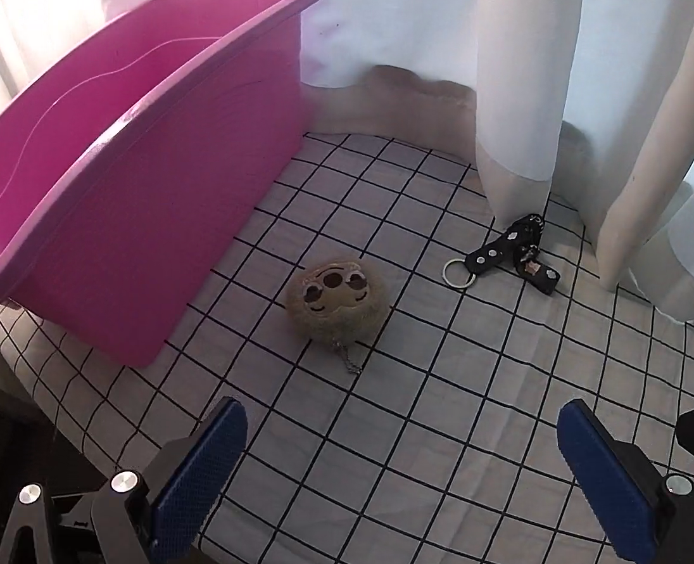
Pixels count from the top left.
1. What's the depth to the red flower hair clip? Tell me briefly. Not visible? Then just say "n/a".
n/a
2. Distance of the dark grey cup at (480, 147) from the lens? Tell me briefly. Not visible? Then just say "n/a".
n/a
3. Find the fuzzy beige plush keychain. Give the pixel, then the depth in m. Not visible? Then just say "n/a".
(338, 301), 0.277 m
